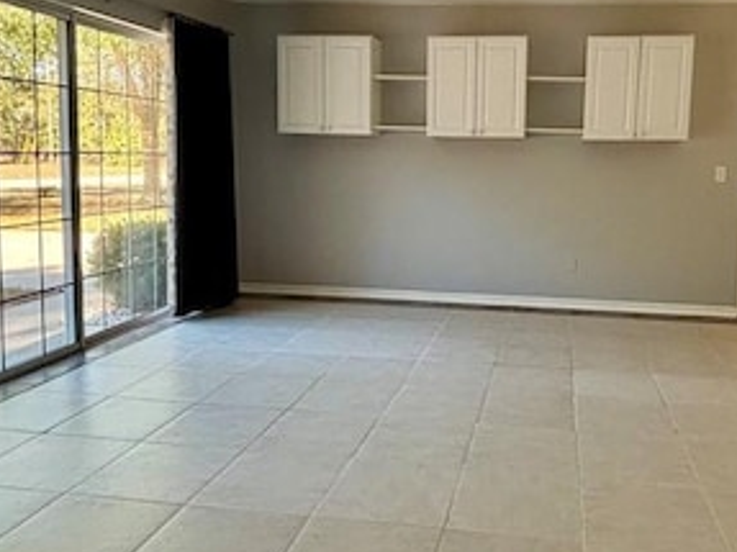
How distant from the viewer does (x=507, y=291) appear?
559 centimetres

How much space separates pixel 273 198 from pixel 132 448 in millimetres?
3228

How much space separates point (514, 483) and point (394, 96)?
3797 mm

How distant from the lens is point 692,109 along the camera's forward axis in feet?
15.9

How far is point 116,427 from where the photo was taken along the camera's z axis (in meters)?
3.36

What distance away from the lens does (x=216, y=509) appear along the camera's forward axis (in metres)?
2.58

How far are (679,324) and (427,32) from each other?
3139 mm

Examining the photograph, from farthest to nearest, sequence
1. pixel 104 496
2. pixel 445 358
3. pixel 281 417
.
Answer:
pixel 445 358 → pixel 281 417 → pixel 104 496

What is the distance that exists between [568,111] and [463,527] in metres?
3.84

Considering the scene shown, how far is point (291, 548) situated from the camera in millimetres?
2311

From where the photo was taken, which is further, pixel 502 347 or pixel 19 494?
pixel 502 347

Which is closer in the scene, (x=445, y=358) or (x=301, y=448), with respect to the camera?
(x=301, y=448)

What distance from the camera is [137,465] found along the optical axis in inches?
116

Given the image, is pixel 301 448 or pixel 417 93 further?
pixel 417 93

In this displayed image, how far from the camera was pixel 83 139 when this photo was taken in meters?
4.42

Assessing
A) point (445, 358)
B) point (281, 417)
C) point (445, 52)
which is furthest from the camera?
point (445, 52)

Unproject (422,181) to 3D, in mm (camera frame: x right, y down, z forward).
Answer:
(505, -831, 5629)

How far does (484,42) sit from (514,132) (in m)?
0.75

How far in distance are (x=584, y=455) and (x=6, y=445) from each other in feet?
8.15

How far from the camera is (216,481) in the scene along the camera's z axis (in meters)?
2.79

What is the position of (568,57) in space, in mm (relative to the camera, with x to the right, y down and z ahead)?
(1667, -1801, 5117)

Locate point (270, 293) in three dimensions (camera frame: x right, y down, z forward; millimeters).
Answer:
(-806, 131, 6194)

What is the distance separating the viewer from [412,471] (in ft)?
9.12
